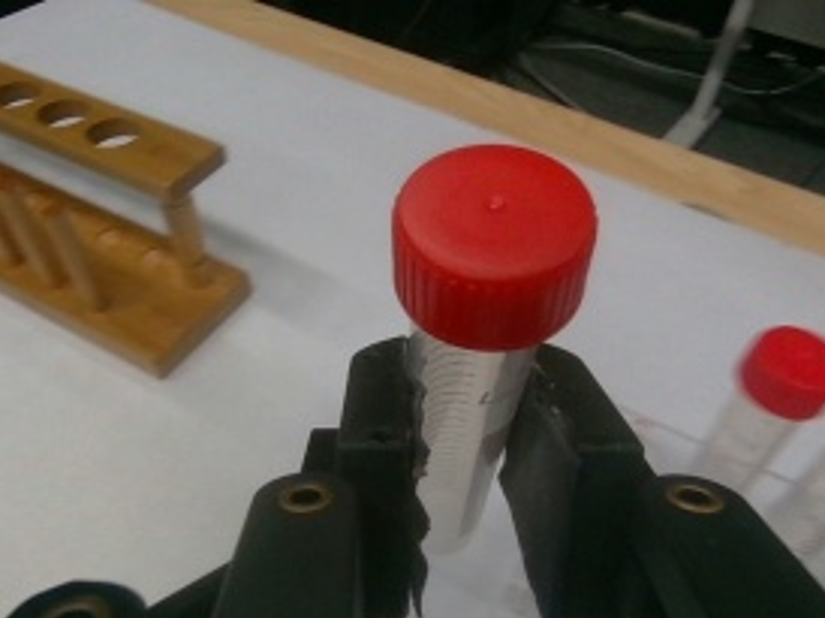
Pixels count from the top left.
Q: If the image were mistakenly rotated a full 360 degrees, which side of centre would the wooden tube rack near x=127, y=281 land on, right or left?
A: left
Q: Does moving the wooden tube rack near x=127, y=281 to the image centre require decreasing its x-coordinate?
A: no
